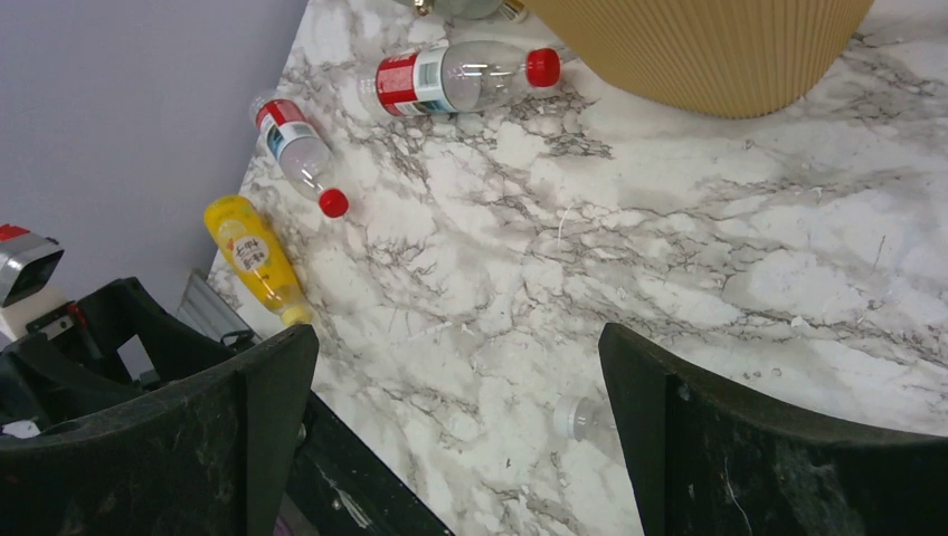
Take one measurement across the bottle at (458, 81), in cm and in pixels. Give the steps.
True size: about 6.0 cm
Edge pixels: (456, 45), (461, 111)
Size in the image = sqrt((461 - 456)^2 + (111 - 45)^2) = 66 px
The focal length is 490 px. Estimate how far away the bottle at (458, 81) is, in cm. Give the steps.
Distance from the camera = focal length * true size / size in the image = 490 * 6.0 / 66 = 44.5 cm
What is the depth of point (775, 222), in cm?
34.1
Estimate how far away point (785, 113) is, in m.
0.345
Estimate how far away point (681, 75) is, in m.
0.312
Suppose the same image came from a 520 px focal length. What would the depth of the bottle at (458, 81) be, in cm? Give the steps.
Distance from the camera = focal length * true size / size in the image = 520 * 6.0 / 66 = 47.3 cm
